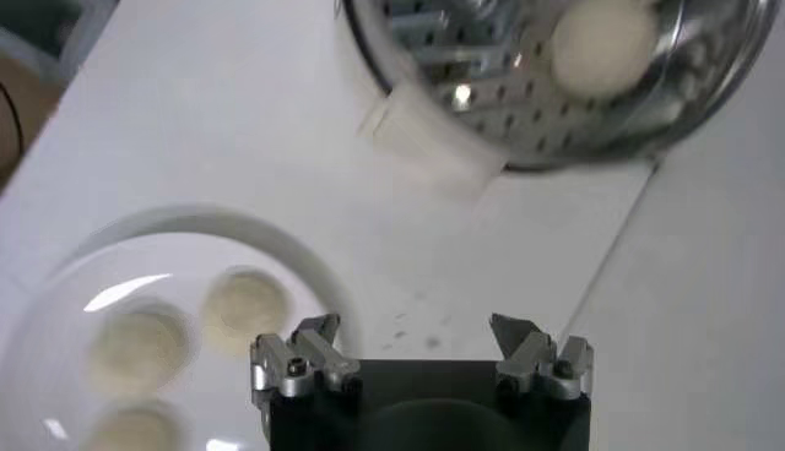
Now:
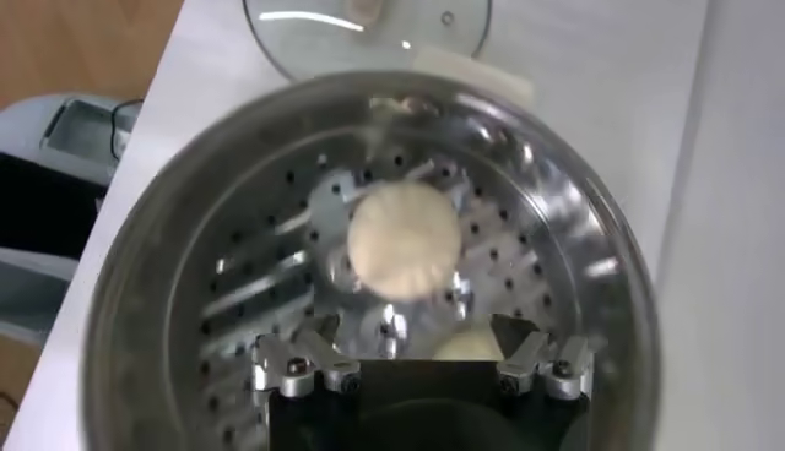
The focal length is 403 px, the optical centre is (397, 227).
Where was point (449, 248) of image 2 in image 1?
out of view
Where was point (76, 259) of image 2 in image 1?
out of view
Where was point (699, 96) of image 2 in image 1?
out of view
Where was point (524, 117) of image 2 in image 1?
out of view
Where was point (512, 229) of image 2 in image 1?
out of view
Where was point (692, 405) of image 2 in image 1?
[703, 179]
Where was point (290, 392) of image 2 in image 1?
on the gripper
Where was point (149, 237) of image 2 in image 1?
out of view
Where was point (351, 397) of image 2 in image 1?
on the gripper
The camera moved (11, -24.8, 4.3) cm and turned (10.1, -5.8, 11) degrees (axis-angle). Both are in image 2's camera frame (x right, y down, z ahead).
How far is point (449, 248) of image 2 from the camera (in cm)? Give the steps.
Same point in image 1: out of view, so can't triangulate
Depth: about 24.7 cm
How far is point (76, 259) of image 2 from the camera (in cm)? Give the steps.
Same point in image 1: out of view, so can't triangulate
Depth: about 83.9 cm
